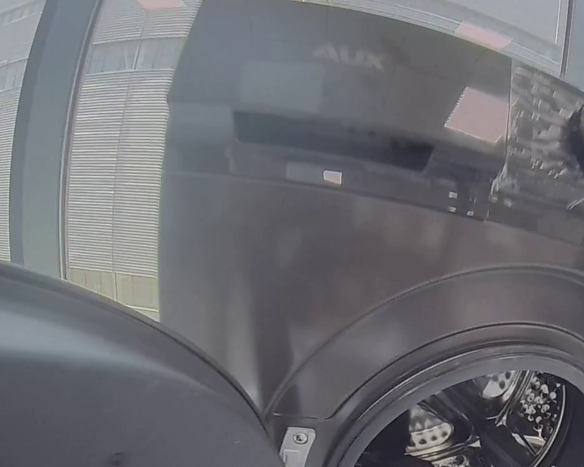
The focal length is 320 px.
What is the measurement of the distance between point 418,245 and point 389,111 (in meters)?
0.085

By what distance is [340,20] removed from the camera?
19.7cm

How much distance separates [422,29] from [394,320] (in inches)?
7.82

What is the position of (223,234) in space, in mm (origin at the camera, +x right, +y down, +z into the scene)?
(-43, 0, 214)

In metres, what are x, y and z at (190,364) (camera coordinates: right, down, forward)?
(-0.046, 0.053, 0.134)

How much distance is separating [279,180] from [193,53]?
0.322ft

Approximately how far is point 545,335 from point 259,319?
226mm

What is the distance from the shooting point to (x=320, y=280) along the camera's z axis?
0.209 meters

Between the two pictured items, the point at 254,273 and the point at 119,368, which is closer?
the point at 119,368

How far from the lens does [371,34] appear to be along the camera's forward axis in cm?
19.4

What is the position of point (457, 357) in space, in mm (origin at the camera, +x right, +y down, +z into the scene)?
(121, 90, 206)

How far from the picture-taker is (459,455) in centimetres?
49.1

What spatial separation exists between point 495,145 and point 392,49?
88 millimetres

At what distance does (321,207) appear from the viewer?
0.204m

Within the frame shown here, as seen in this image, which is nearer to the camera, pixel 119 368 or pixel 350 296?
pixel 119 368

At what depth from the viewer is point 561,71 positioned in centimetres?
18.4

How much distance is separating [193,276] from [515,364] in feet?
0.821

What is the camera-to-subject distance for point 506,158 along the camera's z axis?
17.7cm

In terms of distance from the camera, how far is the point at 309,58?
19.4 centimetres

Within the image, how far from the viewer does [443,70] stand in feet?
0.613
